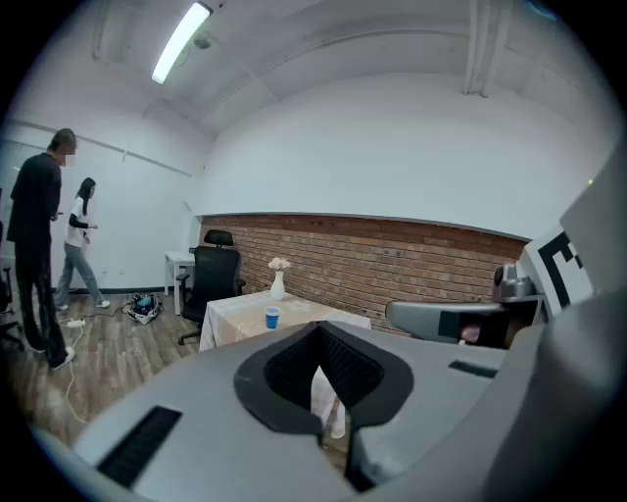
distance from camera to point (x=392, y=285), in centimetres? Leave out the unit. 98.3
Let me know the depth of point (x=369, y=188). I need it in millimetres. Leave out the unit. 971
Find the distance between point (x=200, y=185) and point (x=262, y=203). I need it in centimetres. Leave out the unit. 192.3
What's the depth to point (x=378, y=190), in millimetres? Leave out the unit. 945
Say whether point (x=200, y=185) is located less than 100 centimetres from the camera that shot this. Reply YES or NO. NO
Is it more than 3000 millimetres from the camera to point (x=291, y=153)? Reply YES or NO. NO
